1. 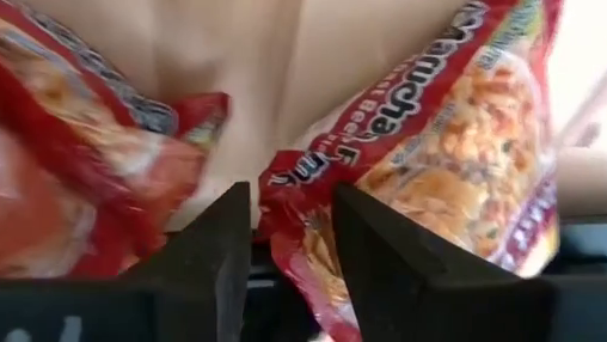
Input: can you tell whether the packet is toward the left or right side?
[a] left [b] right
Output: [b] right
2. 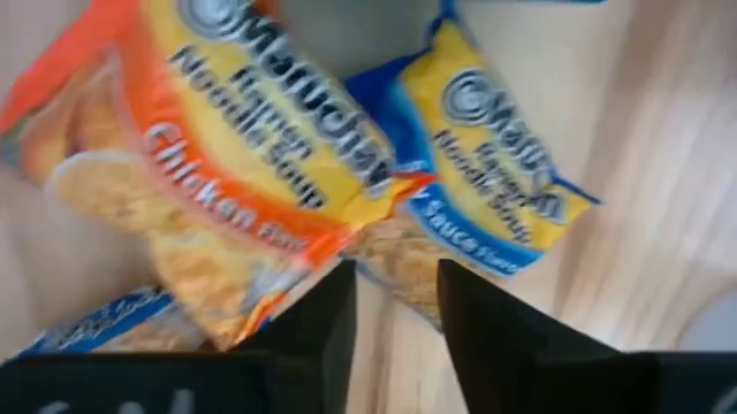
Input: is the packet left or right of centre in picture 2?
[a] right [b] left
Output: [a] right
